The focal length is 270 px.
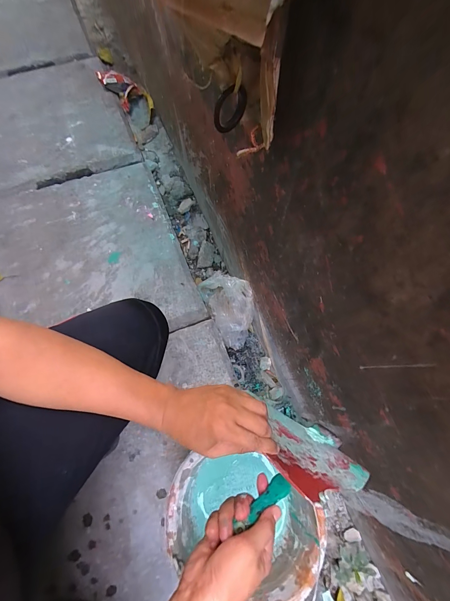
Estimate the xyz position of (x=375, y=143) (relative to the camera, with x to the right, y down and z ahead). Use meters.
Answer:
(0.117, -0.123, 0.214)

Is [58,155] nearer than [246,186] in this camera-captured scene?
No

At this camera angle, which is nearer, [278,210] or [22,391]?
[22,391]

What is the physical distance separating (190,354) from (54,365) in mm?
389

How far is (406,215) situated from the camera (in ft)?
0.683

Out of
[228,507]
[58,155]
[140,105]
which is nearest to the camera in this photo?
[228,507]

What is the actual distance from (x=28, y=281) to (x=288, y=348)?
72.4cm

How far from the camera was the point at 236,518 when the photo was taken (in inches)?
12.84

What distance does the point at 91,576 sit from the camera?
1.760 feet

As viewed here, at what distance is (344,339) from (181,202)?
75.3 cm

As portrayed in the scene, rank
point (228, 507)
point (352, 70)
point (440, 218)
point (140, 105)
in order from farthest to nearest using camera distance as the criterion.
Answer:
point (140, 105) → point (228, 507) → point (352, 70) → point (440, 218)

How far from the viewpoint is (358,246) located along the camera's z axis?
0.886 feet

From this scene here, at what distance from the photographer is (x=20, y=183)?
0.923 meters

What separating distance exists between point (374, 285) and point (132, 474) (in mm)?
616

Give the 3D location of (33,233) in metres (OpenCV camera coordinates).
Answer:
(-0.593, -0.208, 0.847)

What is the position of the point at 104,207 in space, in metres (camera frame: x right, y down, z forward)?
(-0.380, -0.296, 0.867)

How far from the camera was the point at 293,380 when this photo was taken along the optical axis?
649 millimetres

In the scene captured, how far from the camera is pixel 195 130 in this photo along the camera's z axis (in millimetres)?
641

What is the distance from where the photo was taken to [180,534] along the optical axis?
1.414 ft

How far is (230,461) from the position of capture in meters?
0.535

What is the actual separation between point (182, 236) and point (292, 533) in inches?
30.87

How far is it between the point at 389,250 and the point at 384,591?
75.5 cm

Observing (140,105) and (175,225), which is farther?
(140,105)
